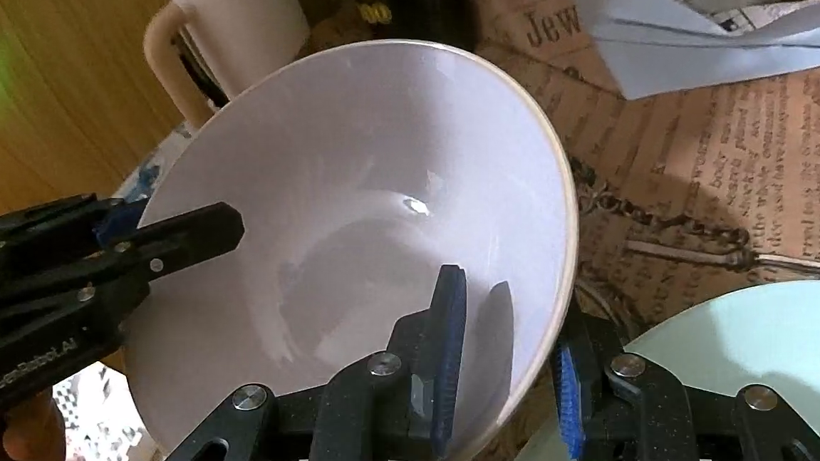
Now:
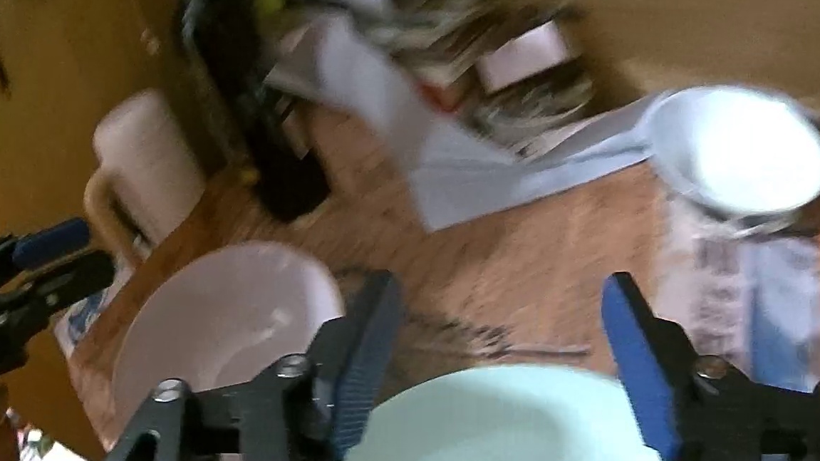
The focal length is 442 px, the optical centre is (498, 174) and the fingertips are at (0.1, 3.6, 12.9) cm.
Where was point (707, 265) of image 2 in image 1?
out of view
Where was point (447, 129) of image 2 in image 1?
out of view
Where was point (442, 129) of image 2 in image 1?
out of view
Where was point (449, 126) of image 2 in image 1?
out of view
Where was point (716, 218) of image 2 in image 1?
out of view
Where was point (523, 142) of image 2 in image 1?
[724, 13]
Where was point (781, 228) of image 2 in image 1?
out of view
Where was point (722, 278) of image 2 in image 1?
out of view
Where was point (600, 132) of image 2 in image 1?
[808, 20]
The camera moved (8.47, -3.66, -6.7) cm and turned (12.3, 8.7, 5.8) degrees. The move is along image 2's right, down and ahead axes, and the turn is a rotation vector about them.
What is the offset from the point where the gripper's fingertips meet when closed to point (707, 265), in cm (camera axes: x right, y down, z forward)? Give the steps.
In image 1: out of view, so can't triangulate
Estimated depth: about 26.6 cm
Right of the camera: about 13.9 cm
Down from the camera: about 6.1 cm
From the fingertips = (right, down, depth) - fingertips = (13.9, 6.1, 26.6) - (0.1, 3.6, 12.9) = (13.8, 2.5, 13.7) cm
Between the fingers? no
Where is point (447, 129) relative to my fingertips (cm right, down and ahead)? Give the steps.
In image 1: out of view, so can't triangulate
Estimated depth: about 37.8 cm
Right of the camera = (x - centre x) * depth / focal length = (447 - 498) * 37.8 / 442 = -4.4 cm
Down from the camera = (y - centre y) * depth / focal length = (129 - 174) * 37.8 / 442 = -3.8 cm
From the fingertips = (right, down, depth) - fingertips = (-4.4, -3.8, 37.8) - (0.1, 3.6, 12.9) = (-4.5, -7.4, 24.9) cm
Between the fingers? no
